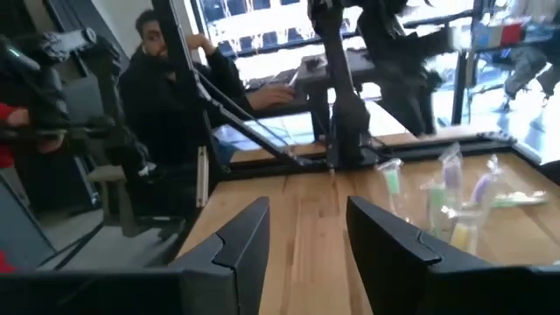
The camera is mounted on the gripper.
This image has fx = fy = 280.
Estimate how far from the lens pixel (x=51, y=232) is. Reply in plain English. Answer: Depth: 2.19 m.
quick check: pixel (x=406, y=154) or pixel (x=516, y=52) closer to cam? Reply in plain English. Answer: Closer: pixel (x=406, y=154)
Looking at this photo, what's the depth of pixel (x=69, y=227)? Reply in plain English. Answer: About 2.22 m.
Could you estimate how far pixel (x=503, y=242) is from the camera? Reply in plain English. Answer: Roughly 0.44 m from the viewpoint.
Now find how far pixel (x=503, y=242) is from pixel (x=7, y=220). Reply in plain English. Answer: It's about 2.37 m.
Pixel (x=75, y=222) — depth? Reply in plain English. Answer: Looks like 2.28 m.
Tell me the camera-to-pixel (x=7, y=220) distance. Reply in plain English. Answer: Maybe 1.68 m.
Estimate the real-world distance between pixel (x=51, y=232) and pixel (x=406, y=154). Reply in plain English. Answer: About 2.67 m, straight-line.
